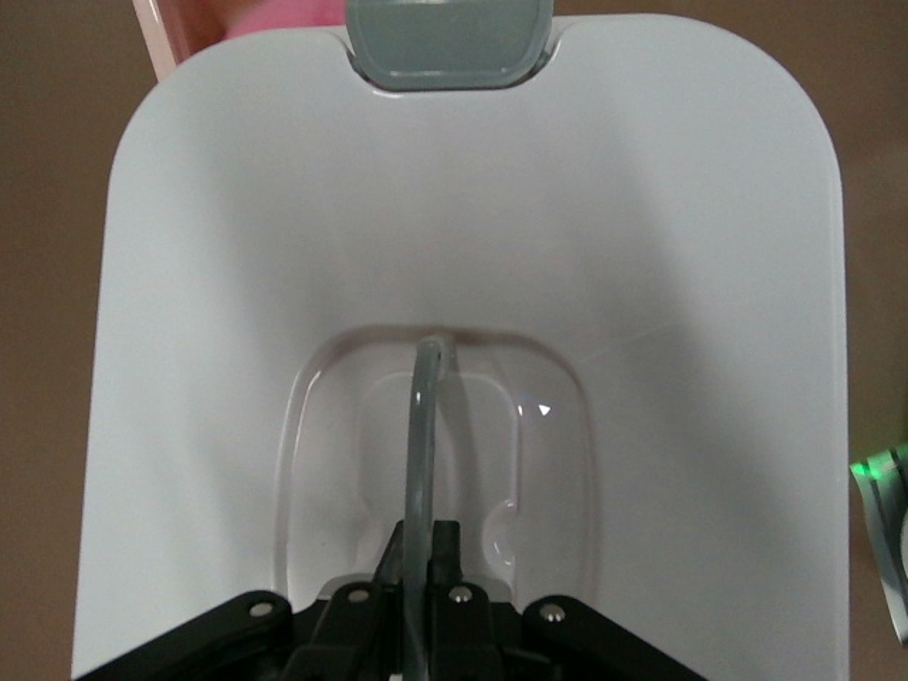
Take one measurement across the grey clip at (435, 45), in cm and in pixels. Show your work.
True span ~ 5.7 cm
Edges: (352, 45), (544, 45)
Apparent span = 544 - 352 = 192 px
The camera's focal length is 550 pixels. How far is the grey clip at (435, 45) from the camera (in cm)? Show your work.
Depth = focal length * true span / apparent span = 550 * 5.7 / 192 = 16.3 cm
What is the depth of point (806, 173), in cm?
15.6
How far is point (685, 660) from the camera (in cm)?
15.9
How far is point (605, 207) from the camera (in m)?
0.163
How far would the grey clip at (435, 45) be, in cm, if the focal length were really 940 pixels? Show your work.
Depth = focal length * true span / apparent span = 940 * 5.7 / 192 = 27.9 cm
